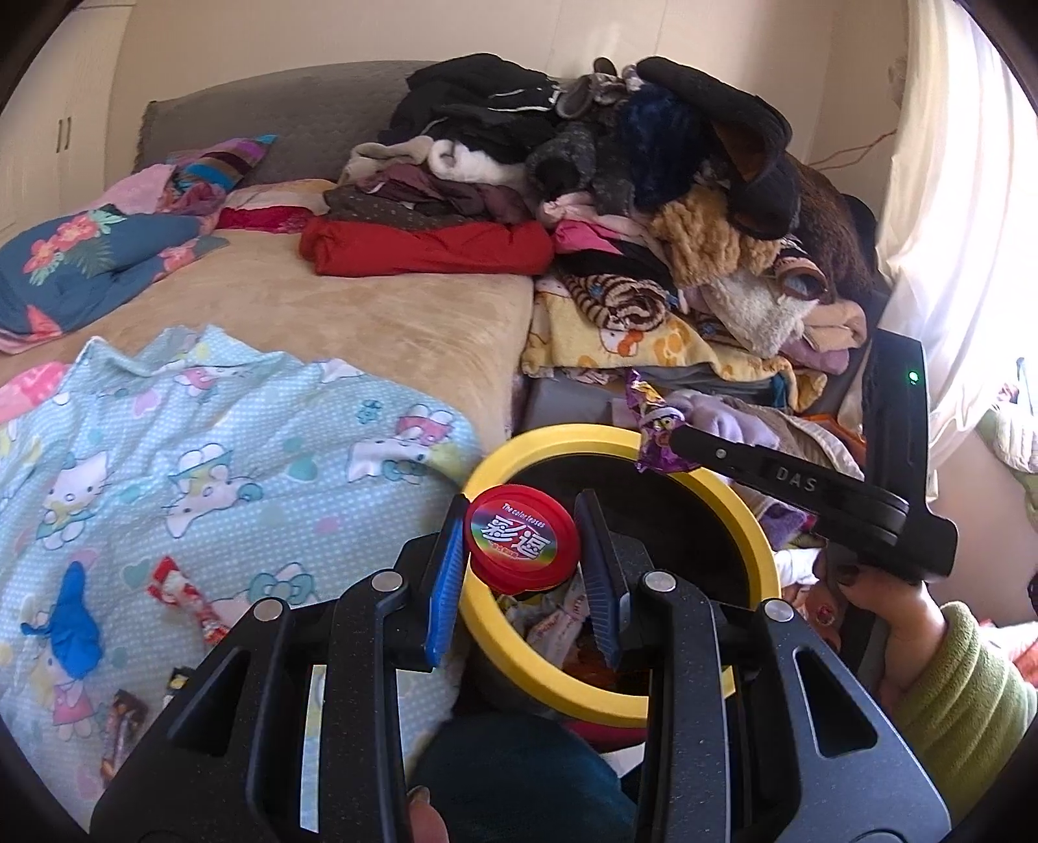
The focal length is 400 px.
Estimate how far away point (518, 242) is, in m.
0.790
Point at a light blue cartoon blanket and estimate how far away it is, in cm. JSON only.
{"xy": [228, 467], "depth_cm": 28.1}
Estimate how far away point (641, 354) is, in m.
0.838
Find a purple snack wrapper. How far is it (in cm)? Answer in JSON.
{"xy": [652, 422], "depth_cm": 24.9}
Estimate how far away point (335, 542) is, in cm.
25.3
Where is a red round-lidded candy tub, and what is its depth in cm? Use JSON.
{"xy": [523, 548], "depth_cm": 10.0}
